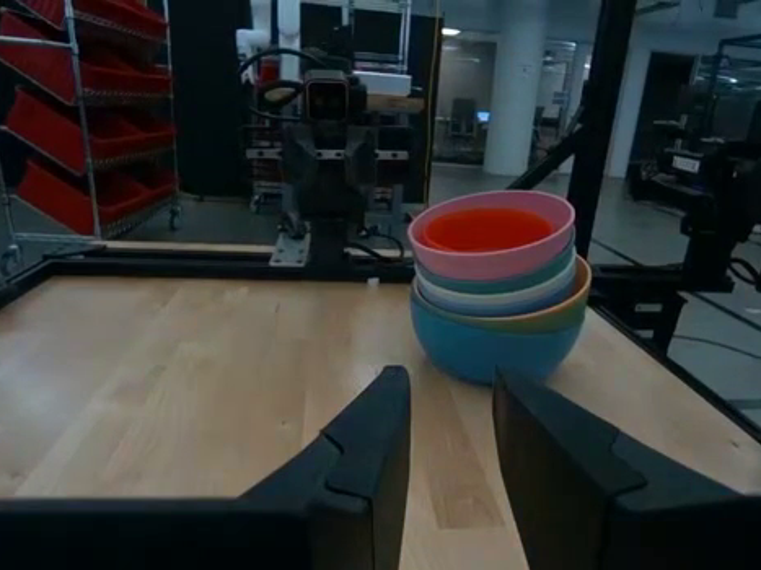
**Question:** Tell me whether the large light blue bowl at pixel (465, 349) is left or right of the end effector.
**Answer:** right

**Question:** From fingertips to the pink bowl at pixel (509, 263), what's the distance?
**Answer:** approximately 32.7 centimetres

**Question:** Relative to my fingertips, how far to the side is the small orange bowl at pixel (479, 228)?
**Answer:** 6.0 centimetres to the right

**Question:** What depth would a depth sensor at the camera report for the large light blue bowl at pixel (465, 349)?
**Answer:** approximately 47.2 centimetres

**Question:** What forward distance along the approach axis separates the fingertips from the small orange bowl at pixel (479, 228)?
**Answer:** approximately 43.4 centimetres

